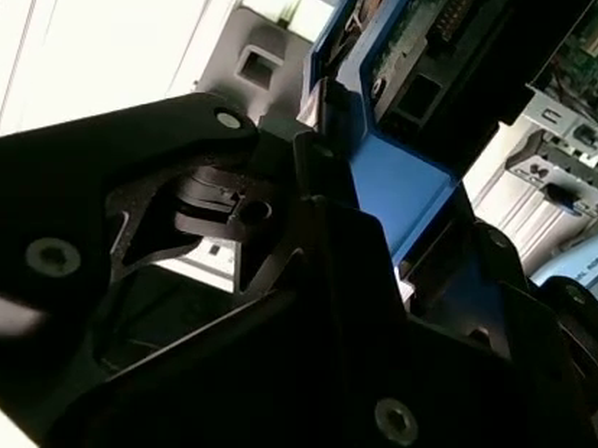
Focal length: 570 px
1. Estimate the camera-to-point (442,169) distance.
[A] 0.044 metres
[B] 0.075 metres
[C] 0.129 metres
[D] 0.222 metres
C
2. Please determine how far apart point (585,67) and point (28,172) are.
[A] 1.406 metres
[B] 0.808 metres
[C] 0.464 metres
C
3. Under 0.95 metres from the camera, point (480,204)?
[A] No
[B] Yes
B
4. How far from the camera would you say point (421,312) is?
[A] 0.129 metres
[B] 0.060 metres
A
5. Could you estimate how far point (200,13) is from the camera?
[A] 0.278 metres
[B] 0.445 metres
B
